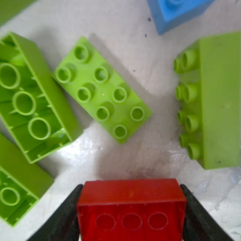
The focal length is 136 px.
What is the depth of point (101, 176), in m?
0.113
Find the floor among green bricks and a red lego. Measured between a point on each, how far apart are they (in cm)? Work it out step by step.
Floor among green bricks: pixel (141, 76), depth ≈ 9.8 cm
Red lego: pixel (131, 200), depth ≈ 7.6 cm
Gap in the image plane ≈ 7.2 cm
Depth gap = 9.8 - 7.6 = 2.2 cm
Total distance = √(gap in the image plane² + depth gap²) = √(7.2² + 2.2²) = 7.5 cm
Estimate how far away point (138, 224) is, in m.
0.077
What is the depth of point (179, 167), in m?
0.110
